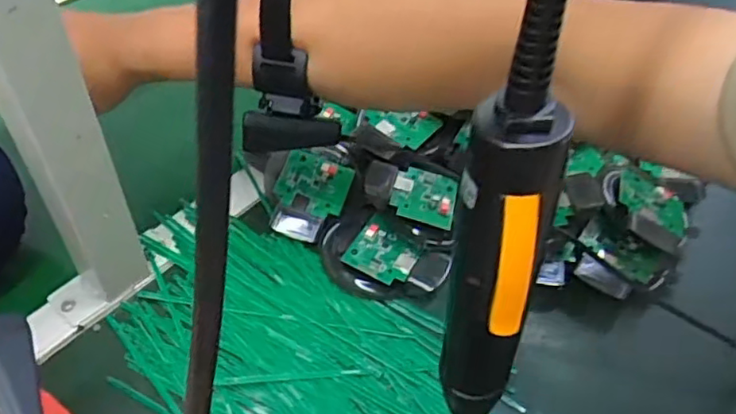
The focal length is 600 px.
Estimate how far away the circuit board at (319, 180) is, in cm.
52.8
